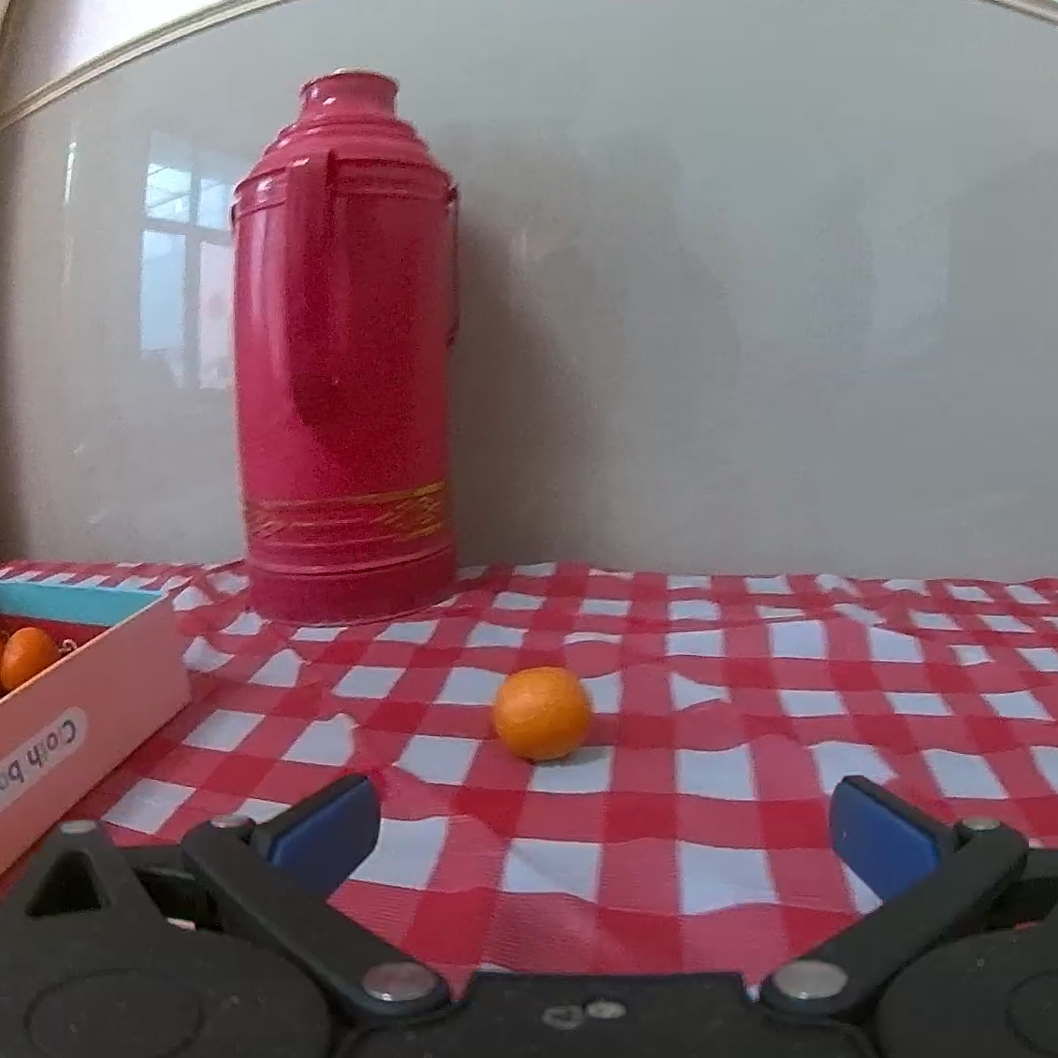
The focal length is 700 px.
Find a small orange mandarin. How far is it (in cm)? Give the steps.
Location: (543, 710)
Opposite edges: (493, 714), (591, 714)
Size in pixels = 591 - 493 = 98 px
Physical size ~ 3.8 cm
Distance = focal length * physical size / size in pixels = 700 * 3.8 / 98 = 27.1 cm
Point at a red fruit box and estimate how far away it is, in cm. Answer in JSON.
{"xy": [128, 673], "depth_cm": 25.0}
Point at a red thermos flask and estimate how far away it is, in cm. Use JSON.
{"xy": [346, 212], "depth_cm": 32.0}
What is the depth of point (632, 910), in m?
0.20
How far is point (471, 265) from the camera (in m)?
0.47
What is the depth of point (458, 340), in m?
0.49
